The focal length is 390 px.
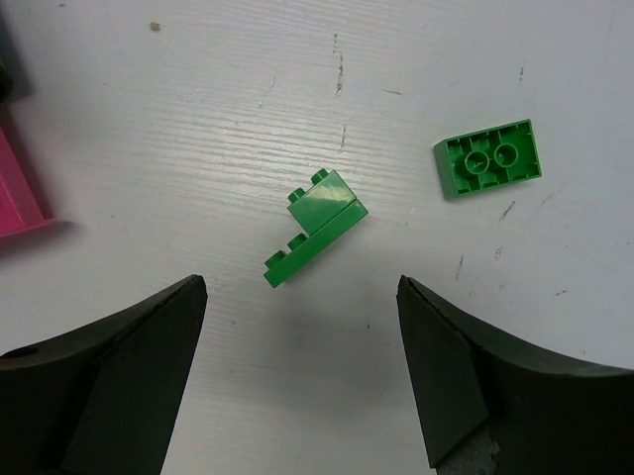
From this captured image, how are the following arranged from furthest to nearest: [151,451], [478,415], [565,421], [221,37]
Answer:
1. [221,37]
2. [151,451]
3. [478,415]
4. [565,421]

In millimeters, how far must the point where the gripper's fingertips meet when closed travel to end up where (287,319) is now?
93

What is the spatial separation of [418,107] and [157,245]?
17.7cm

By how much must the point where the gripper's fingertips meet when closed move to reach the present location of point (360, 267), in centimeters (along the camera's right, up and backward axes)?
(3.2, 0.2, -8.4)

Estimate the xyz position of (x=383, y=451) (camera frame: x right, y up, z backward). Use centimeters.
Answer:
(4.2, -13.1, -24.2)

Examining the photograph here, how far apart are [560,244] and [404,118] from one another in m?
0.121

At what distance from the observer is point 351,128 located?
228 millimetres

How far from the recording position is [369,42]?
0.224m

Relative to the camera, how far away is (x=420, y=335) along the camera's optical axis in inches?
4.68

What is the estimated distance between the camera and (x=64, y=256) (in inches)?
9.28

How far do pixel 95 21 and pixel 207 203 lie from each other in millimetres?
125

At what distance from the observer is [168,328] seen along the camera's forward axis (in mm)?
114

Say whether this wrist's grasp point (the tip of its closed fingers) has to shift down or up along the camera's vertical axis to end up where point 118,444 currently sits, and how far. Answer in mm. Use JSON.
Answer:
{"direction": "down", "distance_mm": 29}

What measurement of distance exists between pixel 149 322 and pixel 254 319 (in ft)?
0.455

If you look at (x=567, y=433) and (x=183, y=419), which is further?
(x=183, y=419)

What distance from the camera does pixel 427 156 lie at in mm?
229

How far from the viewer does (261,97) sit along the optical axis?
0.227 meters

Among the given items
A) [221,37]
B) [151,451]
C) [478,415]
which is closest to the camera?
[478,415]

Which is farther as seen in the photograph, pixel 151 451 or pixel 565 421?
pixel 151 451

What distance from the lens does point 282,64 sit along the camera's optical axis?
226mm

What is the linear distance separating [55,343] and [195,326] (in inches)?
2.29

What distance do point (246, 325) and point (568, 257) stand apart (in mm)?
199

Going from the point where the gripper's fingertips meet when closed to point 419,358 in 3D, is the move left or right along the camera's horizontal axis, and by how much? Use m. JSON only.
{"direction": "right", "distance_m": 0.038}

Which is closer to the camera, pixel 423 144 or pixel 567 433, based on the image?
pixel 567 433

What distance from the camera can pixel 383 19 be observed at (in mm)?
223

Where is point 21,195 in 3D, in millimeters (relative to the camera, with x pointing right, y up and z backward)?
(-159, 26, -206)

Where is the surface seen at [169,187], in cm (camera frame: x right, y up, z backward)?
(-8.8, 3.3, -23.2)
